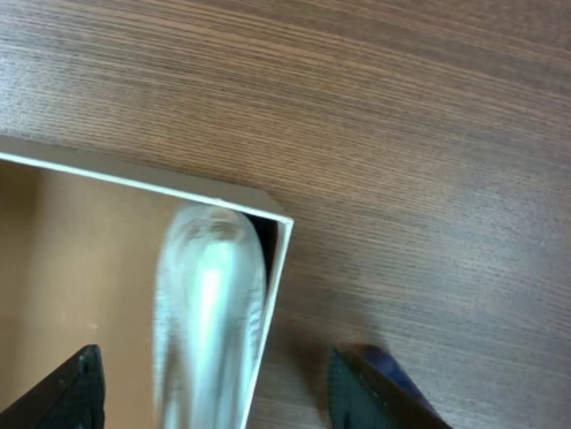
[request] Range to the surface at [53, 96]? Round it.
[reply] approximately 24cm
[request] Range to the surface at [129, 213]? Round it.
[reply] approximately 26cm
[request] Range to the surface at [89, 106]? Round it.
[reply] approximately 25cm
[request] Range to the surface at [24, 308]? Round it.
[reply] approximately 26cm
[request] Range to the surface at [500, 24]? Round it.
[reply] approximately 28cm
